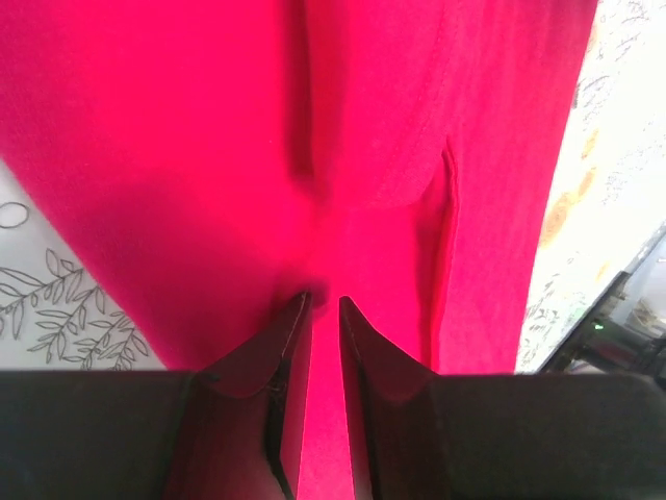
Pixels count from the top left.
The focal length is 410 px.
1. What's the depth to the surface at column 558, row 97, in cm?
20.5 cm
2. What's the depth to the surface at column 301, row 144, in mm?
122 mm
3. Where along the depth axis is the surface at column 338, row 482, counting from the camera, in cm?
21.4 cm
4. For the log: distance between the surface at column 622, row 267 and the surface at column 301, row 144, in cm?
53.2 cm
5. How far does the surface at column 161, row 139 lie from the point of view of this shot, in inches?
3.9 in
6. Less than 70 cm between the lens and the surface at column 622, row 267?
yes
